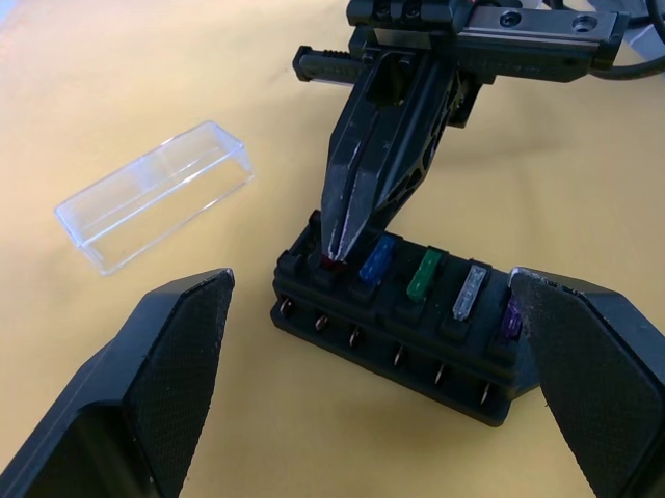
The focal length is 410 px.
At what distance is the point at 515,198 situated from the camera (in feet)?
0.647

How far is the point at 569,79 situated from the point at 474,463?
13.2cm

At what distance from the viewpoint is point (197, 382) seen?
7.9 cm

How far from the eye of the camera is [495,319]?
14.2 centimetres

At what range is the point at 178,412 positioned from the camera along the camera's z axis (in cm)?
7.0

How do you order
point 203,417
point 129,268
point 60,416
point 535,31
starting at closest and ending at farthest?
point 60,416 < point 203,417 < point 535,31 < point 129,268

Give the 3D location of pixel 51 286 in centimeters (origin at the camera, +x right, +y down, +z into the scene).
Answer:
(-13.4, 1.8, 19.4)

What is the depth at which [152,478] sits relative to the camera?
64 mm

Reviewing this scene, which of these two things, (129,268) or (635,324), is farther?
(129,268)

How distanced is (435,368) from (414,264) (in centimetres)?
3.9

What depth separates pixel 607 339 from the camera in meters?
0.068

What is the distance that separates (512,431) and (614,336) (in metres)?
0.086

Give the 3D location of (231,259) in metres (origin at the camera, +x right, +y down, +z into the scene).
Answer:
(-0.047, 0.005, 0.193)

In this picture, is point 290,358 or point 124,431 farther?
point 290,358

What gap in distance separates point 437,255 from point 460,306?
0.021 metres

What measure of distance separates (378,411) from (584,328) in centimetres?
9.0

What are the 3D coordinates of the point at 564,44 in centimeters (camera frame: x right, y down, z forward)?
(7.4, -6.5, 12.8)

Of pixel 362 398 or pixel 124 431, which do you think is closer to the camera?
pixel 124 431

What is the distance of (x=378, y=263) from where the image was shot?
0.153 meters

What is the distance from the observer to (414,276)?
0.487ft

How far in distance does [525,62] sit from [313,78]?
9.0 centimetres

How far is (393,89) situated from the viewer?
0.519 feet

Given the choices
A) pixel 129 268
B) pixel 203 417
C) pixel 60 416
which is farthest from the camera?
pixel 129 268
